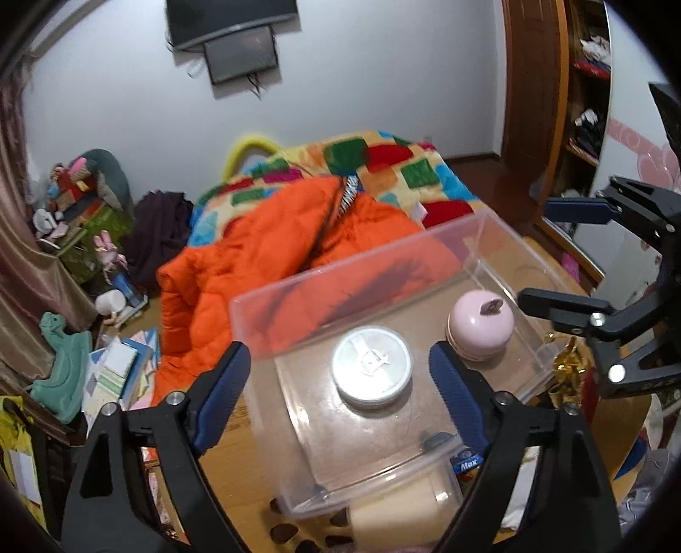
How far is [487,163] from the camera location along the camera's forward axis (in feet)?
6.663

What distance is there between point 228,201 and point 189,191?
3.416ft

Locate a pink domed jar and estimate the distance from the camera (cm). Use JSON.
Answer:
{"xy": [481, 329], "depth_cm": 18.4}

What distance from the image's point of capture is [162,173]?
4.258ft

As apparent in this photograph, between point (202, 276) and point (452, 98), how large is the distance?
217.3cm

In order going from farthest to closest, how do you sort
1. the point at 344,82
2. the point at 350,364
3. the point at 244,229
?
1. the point at 344,82
2. the point at 244,229
3. the point at 350,364

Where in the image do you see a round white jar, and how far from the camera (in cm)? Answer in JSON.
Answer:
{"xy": [371, 369], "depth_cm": 18.5}

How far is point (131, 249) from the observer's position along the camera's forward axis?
0.700 m

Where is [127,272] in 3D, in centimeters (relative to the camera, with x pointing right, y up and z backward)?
(-79.4, 0.7, -73.7)

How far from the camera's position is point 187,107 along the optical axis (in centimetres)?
111.1

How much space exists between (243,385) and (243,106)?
1.654 meters

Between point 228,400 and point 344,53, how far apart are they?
5.932ft

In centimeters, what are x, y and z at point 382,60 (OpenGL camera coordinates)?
(27.8, 142.0, -128.0)

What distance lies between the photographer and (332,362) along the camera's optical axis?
192mm

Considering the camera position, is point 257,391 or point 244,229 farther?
point 244,229

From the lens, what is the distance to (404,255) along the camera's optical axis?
8.78 inches

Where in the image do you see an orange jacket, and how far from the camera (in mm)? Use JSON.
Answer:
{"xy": [273, 255], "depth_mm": 299}

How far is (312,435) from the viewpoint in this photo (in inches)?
7.14

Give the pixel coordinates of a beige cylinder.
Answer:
[404,506]

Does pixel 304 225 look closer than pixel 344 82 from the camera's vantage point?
Yes

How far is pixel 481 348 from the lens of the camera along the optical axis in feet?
0.601

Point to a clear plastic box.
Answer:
(443, 255)
